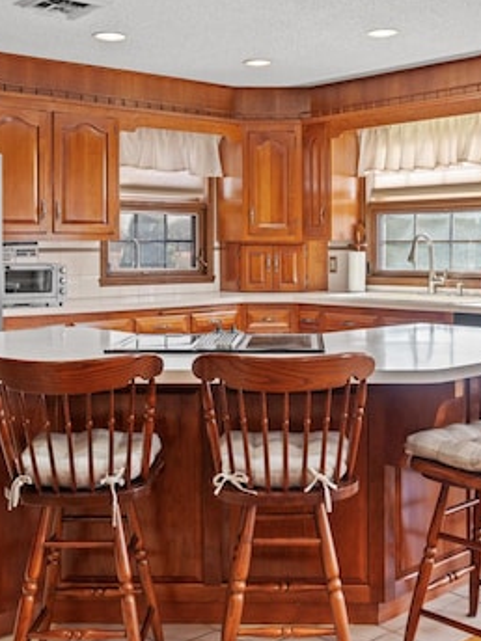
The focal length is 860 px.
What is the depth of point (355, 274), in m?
6.303
